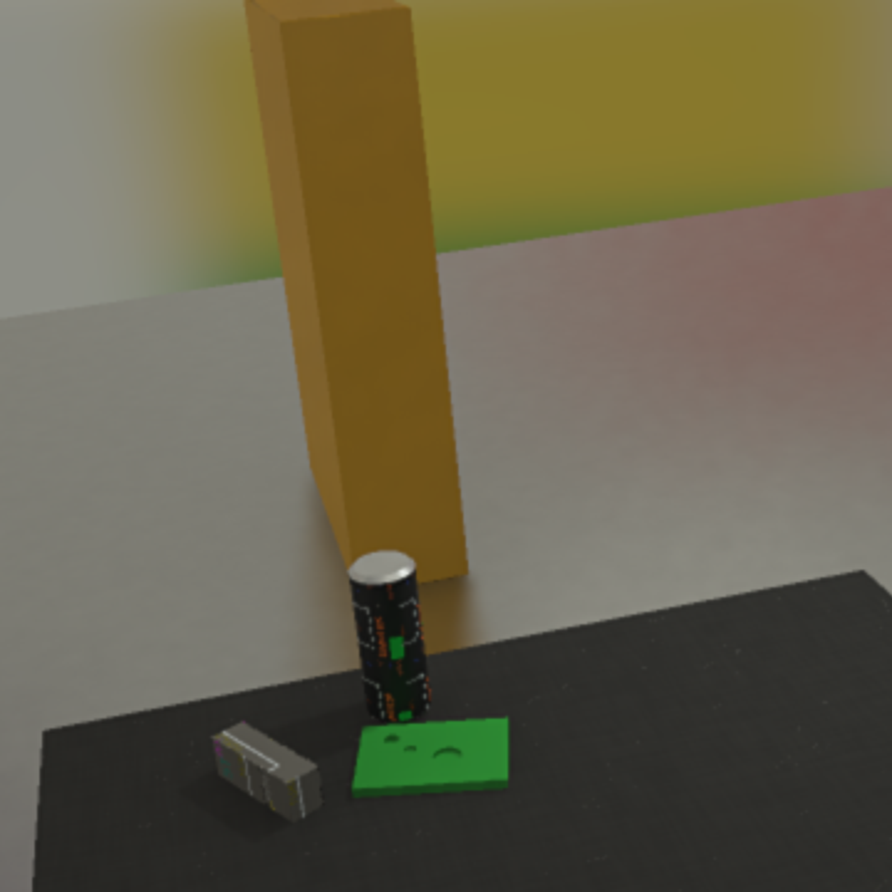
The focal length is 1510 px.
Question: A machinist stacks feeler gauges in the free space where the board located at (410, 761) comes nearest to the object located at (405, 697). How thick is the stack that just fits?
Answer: 1.0 cm

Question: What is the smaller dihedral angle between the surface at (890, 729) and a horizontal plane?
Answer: 0 deg

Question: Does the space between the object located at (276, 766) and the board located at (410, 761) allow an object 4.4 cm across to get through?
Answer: no

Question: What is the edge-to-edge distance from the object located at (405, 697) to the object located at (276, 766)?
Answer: 9.8 cm

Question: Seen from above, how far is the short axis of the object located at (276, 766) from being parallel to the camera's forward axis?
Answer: 48 deg

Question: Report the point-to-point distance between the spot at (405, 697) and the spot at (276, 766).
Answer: 13.6 cm

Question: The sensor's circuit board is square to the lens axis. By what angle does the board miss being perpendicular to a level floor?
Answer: 21 deg

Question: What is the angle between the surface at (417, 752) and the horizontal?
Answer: 1 deg

